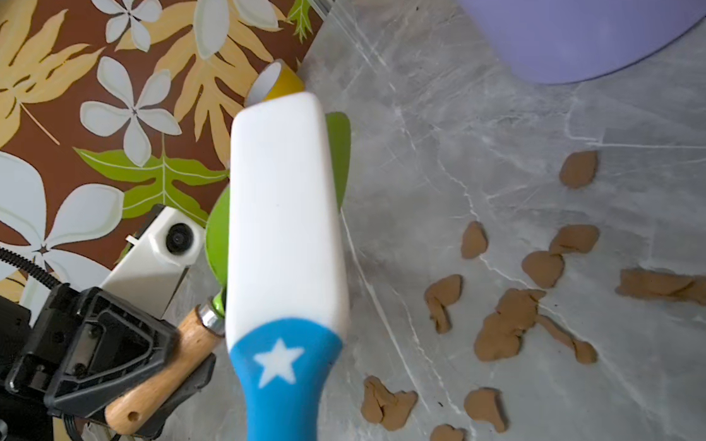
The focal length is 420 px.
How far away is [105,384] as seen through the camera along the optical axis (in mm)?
198

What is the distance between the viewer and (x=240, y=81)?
72.5cm

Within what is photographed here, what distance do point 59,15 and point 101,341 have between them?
50.8cm

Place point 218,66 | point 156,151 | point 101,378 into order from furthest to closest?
1. point 218,66
2. point 156,151
3. point 101,378

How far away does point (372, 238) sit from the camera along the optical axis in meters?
0.425

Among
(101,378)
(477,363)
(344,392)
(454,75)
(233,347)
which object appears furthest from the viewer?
(454,75)

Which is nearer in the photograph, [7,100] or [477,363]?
[477,363]

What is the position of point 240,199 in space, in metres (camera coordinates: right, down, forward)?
(-0.036, -0.006, 0.131)

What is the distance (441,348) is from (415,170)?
0.174 m

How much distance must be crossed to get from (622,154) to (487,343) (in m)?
0.146

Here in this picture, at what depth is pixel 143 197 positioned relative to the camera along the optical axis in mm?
625

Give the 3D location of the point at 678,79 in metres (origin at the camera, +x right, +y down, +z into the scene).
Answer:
(0.206, -0.083, 0.330)

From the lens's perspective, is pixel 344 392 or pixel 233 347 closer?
pixel 233 347

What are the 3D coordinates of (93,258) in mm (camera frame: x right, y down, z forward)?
(-390, 51, 578)

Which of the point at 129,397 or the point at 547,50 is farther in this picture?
the point at 547,50

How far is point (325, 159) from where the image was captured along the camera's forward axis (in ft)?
0.452

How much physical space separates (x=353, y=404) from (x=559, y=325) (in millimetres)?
156

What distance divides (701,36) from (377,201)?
0.810 feet

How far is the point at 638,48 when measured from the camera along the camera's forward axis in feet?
1.121

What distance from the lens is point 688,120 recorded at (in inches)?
12.30

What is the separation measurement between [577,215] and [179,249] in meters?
0.272

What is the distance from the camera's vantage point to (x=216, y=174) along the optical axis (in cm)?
71.0

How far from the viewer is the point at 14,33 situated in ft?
1.613
